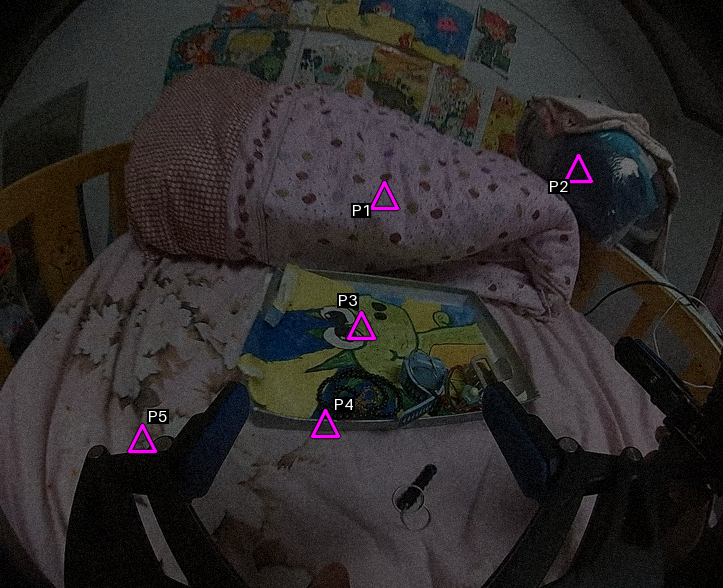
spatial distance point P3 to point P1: 19 cm
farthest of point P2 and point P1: Point P2
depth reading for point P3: 39 cm
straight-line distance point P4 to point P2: 71 cm
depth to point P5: 17 cm
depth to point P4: 23 cm
